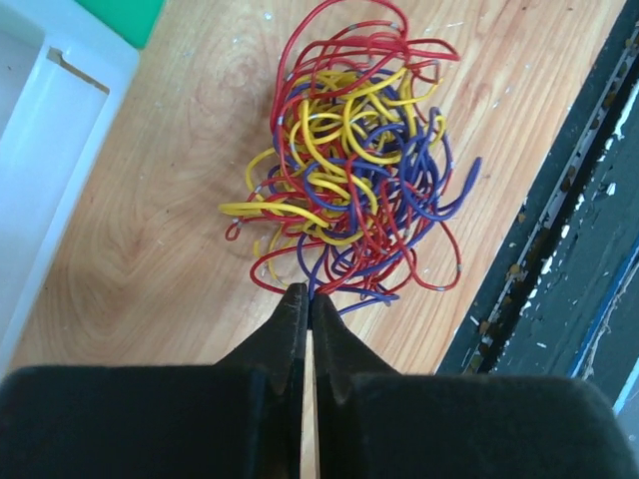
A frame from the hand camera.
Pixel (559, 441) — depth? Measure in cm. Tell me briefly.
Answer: 3.1cm, roughly.
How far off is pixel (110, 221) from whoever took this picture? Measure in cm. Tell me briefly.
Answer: Estimated at 16.6cm.
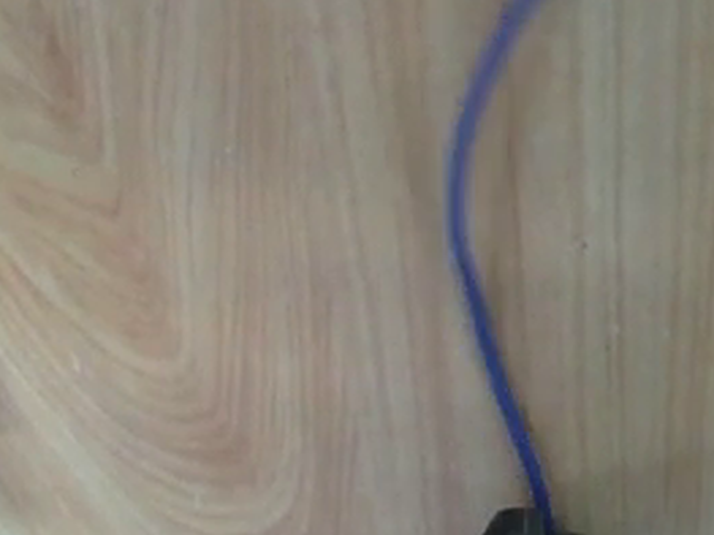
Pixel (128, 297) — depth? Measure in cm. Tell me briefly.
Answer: 15.7cm, roughly.
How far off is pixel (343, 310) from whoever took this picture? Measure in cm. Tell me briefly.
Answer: Estimated at 14.4cm.
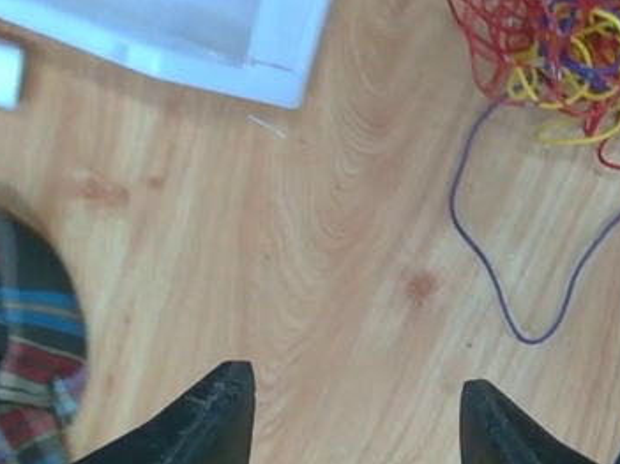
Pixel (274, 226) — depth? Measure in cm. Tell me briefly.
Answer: 37.2cm, roughly.
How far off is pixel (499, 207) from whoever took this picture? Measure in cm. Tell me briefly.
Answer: Estimated at 33.7cm.
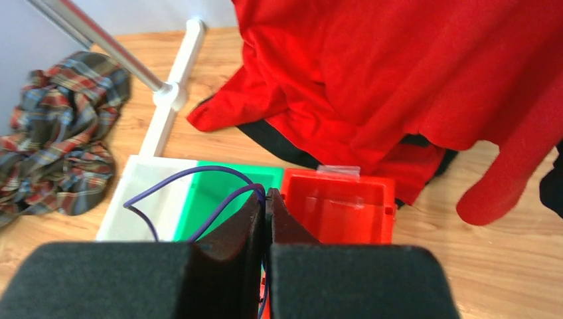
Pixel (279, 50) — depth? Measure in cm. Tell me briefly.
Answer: 42.8cm, roughly.
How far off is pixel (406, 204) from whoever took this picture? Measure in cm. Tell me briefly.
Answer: Estimated at 33.7cm.
